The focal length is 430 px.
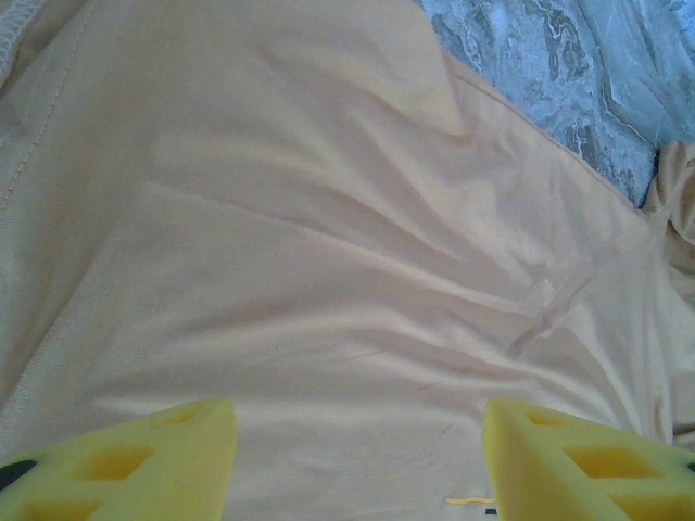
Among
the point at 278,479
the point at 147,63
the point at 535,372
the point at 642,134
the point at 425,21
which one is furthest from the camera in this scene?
the point at 642,134

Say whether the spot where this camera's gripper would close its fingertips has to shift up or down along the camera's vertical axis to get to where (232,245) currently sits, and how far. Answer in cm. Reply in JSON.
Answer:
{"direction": "up", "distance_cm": 4.1}

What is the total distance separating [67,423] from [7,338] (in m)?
0.031

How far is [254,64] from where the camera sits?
16.1cm

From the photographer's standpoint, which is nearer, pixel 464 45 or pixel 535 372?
pixel 464 45

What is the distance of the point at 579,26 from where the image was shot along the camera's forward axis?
288 mm

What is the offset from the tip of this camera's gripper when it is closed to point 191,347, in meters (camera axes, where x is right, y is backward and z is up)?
(-0.058, -0.056, 0.005)

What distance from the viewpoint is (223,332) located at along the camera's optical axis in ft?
0.507

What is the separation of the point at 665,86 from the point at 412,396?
1.200ft

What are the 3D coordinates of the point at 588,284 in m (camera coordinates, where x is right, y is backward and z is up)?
(0.165, -0.296, -0.017)

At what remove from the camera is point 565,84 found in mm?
279

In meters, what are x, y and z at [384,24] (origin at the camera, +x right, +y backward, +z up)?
(0.015, -0.195, 0.109)

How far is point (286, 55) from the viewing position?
0.168m

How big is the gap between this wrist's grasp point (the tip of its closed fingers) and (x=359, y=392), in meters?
0.098

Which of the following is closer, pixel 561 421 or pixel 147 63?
pixel 561 421

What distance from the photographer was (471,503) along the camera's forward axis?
0.226 meters

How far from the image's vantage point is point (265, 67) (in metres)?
0.163

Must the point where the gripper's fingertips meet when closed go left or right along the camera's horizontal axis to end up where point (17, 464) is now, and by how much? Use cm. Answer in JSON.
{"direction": "left", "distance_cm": 5.2}

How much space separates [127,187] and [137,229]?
1.4cm

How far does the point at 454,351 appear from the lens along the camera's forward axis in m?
0.221

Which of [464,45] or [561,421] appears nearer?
[561,421]

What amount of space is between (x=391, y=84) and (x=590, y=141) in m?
0.180

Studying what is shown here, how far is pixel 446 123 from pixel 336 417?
0.500 feet

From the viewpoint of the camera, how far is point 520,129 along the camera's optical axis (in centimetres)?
25.2

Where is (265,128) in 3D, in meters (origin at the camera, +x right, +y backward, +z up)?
(-0.034, -0.163, 0.051)

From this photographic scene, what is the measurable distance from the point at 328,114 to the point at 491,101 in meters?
0.109

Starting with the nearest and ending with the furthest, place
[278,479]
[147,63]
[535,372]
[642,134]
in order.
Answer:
[147,63]
[278,479]
[535,372]
[642,134]
